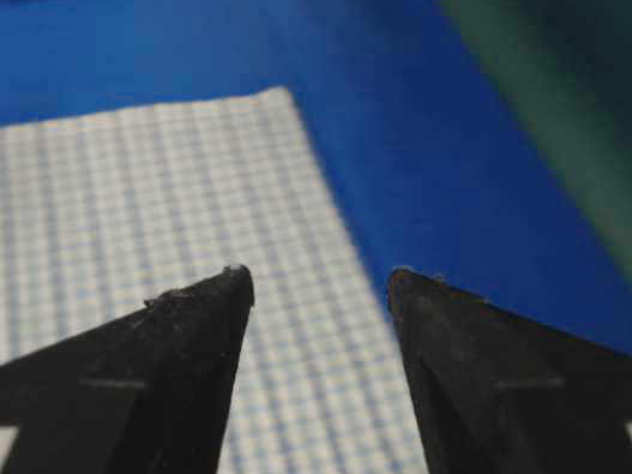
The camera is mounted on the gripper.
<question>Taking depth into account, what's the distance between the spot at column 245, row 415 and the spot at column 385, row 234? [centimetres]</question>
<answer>Just about 16.2 cm.</answer>
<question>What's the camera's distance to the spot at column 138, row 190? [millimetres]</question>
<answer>About 523 mm from the camera.</answer>
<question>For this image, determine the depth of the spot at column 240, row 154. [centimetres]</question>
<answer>The depth is 55.6 cm.</answer>
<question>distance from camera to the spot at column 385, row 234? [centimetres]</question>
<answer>The spot at column 385, row 234 sits about 52.1 cm away.</answer>
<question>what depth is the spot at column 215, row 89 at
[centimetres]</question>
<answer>59.8 cm.</answer>
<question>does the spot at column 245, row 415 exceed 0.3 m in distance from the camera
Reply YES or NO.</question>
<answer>YES</answer>
